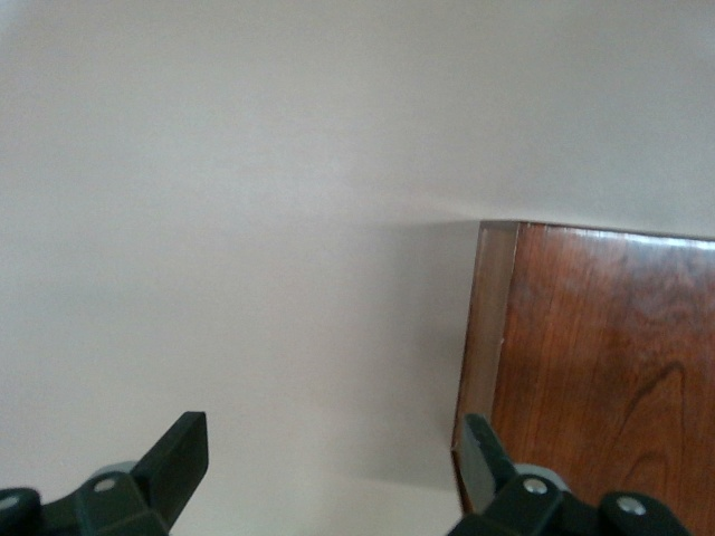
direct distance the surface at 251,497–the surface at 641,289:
61.7cm.
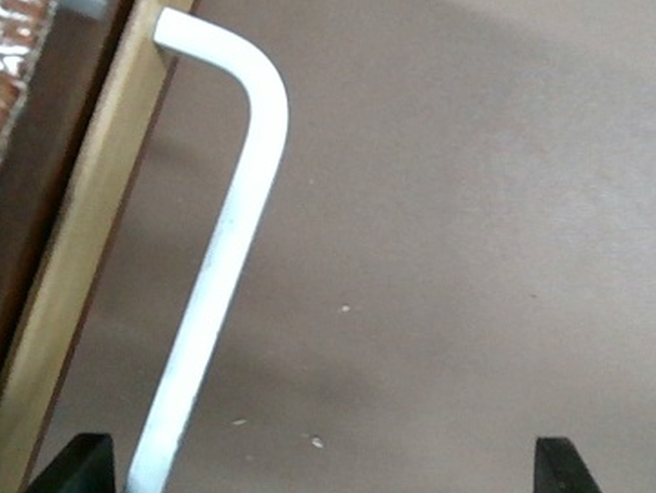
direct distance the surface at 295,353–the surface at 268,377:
1.4cm.
